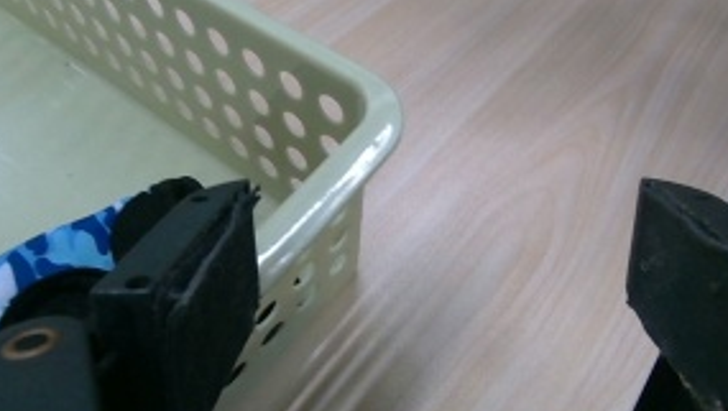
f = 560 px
(1) Check whether the distance from the camera to the basket seen at x=243, y=59 is below 10 centimeters.
Solution: Nope
(2) How far away does the point at x=553, y=335 sit from the point where this was shot? Reply in plain English.
Solution: The point at x=553, y=335 sits about 18.9 centimeters away.
(3) If I'm looking through this camera, how far away is the point at x=619, y=57? Reply in plain English.
Solution: It's about 27.2 centimeters away.
(4) how far is the point at x=85, y=93 from the basket seen at x=243, y=59 in real life
Reply in plain English.
Solution: About 12.1 centimeters, straight-line.
(5) Can you tell if the point at x=14, y=93 is closer to the camera than the point at x=364, y=315?
Solution: Nope
(6) Is it the point at x=85, y=93 or the point at x=356, y=169 that's closer to the camera? Reply in plain English.
Solution: That would be the point at x=356, y=169.
